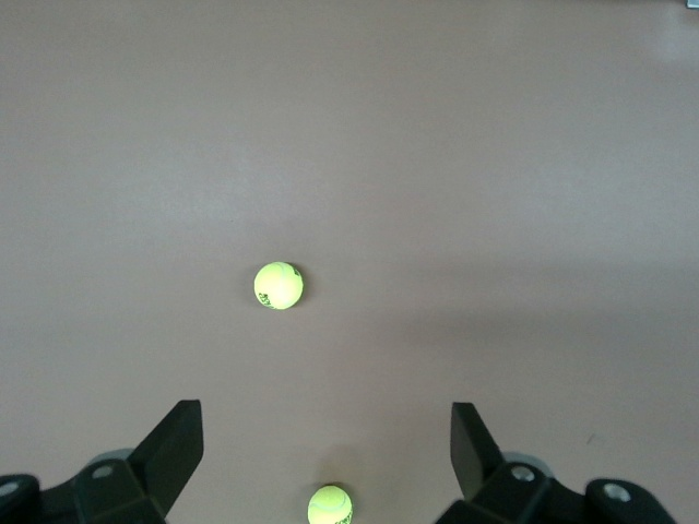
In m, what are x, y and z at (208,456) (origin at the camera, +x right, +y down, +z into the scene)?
(-0.230, 0.302, 0.667)

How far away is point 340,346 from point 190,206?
308mm

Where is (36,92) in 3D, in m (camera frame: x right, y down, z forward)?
(-0.462, -0.255, 0.613)

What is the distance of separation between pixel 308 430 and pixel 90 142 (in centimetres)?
54.6

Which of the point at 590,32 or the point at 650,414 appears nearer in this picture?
the point at 590,32

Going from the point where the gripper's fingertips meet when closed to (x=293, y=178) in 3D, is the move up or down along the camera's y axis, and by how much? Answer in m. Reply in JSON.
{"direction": "up", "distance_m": 0.193}

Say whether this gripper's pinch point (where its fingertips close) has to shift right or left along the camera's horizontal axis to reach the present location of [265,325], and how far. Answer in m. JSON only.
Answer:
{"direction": "left", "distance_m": 0.122}

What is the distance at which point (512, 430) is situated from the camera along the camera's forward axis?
0.662 metres

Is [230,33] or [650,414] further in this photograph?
[650,414]

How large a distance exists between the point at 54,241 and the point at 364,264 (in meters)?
0.469

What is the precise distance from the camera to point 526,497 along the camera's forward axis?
96mm

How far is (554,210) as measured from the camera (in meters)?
0.630

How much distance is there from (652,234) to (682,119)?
0.562 feet

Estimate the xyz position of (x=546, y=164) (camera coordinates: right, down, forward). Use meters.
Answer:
(0.287, -0.152, 0.624)

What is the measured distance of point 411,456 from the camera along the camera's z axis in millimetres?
666

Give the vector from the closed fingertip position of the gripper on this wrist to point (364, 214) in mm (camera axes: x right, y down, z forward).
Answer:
(27, -140, 466)

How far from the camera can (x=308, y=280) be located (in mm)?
639

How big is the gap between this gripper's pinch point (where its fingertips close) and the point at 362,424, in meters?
0.530

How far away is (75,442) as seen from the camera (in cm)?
66.4

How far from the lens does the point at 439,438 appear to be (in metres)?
0.663

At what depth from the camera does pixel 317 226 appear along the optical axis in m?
0.632

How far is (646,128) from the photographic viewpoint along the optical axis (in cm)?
61.9

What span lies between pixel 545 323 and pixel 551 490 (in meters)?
0.600

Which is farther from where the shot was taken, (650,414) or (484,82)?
(650,414)

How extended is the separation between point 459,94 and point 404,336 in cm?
36.8
